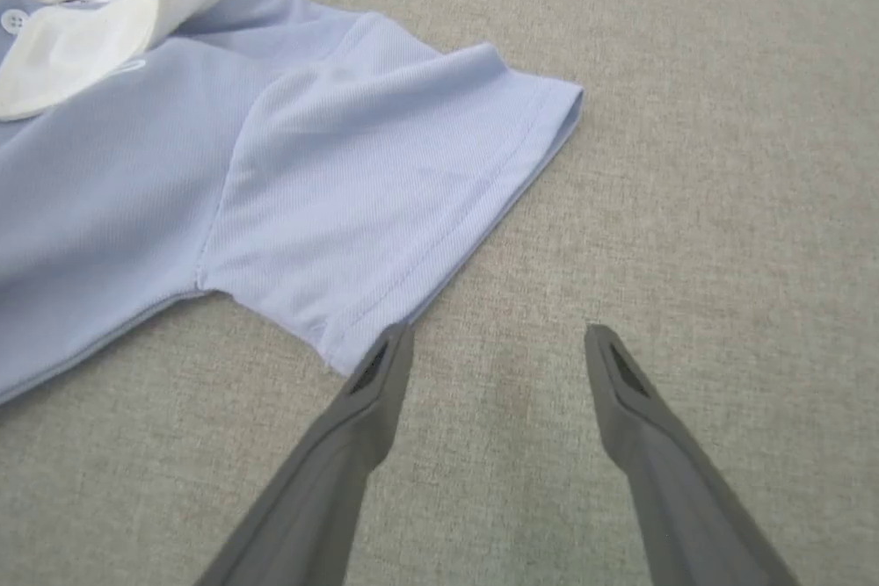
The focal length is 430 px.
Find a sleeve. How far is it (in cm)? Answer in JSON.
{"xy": [402, 135], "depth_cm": 17.8}
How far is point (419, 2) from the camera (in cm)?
23.5
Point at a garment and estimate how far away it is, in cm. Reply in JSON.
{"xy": [288, 166], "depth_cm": 16.6}
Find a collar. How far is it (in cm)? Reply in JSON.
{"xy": [74, 43], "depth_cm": 18.7}
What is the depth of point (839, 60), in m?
0.229
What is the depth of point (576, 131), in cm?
18.9
